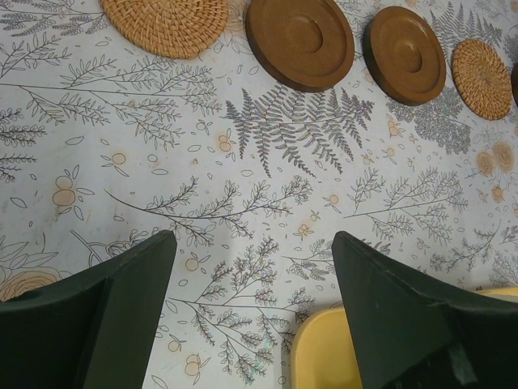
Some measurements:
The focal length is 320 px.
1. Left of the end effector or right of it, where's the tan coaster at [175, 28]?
Left.
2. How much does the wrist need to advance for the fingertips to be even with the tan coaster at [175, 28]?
Approximately 176 mm.
